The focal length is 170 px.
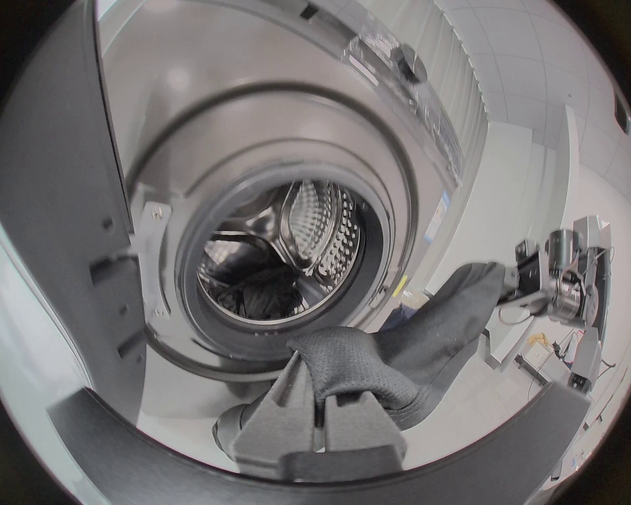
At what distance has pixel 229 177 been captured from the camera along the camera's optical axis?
13.1 centimetres

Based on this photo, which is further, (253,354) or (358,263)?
(358,263)

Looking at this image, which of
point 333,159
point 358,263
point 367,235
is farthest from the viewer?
point 358,263

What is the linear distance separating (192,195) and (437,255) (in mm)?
2450

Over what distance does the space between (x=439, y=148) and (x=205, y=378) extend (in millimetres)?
547

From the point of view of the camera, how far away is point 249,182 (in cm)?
13.8

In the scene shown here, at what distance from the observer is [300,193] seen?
465 mm

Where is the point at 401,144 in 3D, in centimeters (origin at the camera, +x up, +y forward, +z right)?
(14.5, 19.0, 11.5)

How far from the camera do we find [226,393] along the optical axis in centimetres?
25.4

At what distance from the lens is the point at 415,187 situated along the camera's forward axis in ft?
0.804

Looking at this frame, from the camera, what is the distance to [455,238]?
1.880m

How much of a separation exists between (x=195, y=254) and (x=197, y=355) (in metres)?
0.171

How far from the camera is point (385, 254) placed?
28.3cm

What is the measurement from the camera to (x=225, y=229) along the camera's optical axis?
0.416 metres

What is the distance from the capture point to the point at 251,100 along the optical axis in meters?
0.108

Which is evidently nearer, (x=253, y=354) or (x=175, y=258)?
(x=175, y=258)

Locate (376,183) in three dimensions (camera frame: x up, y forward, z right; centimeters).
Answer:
(9.4, 21.6, 8.4)

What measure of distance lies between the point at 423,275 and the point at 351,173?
218.7 cm

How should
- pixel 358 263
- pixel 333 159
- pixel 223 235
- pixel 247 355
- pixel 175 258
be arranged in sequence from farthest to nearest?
pixel 223 235 → pixel 358 263 → pixel 247 355 → pixel 333 159 → pixel 175 258

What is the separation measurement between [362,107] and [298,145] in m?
0.086

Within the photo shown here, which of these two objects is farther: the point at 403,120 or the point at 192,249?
the point at 403,120

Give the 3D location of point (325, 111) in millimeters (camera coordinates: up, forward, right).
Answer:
(142, 141, 10)

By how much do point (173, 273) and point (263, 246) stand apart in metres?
0.351
